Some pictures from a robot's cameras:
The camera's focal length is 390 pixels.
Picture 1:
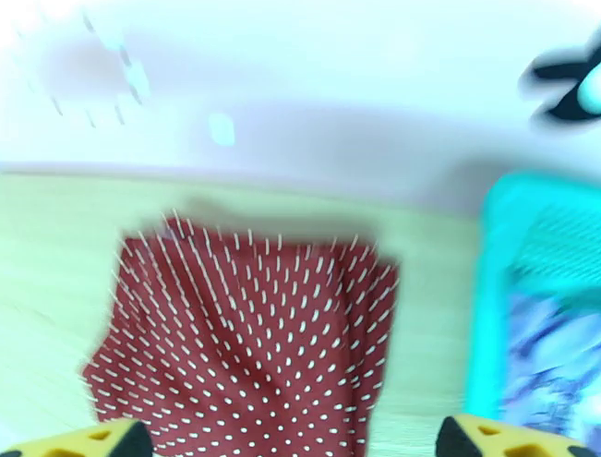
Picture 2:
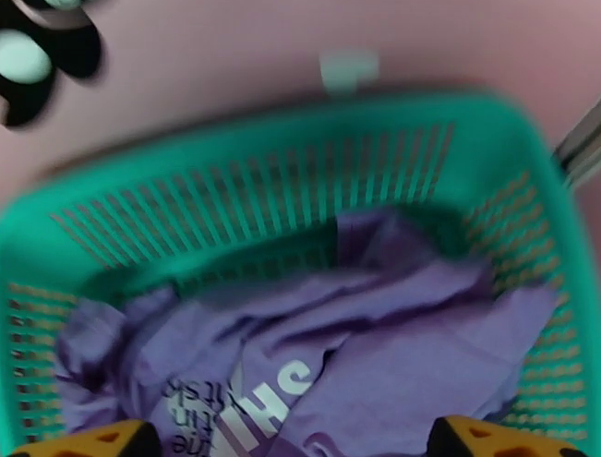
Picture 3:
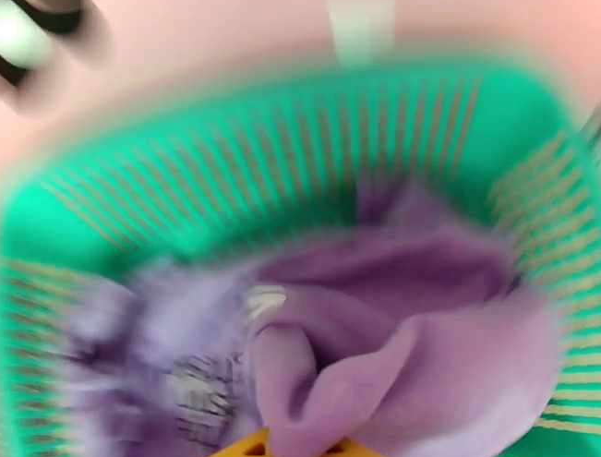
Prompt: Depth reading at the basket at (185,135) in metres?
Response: approx. 0.184 metres

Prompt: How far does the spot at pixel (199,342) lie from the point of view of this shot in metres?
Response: approx. 0.233 metres

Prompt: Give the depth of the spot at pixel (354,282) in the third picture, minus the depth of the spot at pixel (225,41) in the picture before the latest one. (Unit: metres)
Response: 0.043 metres

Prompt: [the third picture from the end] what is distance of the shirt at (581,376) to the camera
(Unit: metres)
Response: approx. 0.236 metres

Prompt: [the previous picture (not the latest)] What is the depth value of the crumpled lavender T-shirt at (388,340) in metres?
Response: approx. 0.199 metres

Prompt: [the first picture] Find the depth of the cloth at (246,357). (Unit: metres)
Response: approx. 0.274 metres

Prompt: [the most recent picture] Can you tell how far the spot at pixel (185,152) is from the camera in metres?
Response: approx. 0.196 metres

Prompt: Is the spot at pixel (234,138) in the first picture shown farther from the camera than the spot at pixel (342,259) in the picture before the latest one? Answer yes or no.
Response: yes

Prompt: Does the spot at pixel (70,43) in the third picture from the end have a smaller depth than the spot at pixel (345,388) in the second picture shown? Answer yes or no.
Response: no

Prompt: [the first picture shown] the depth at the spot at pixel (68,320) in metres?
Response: approx. 0.340 metres

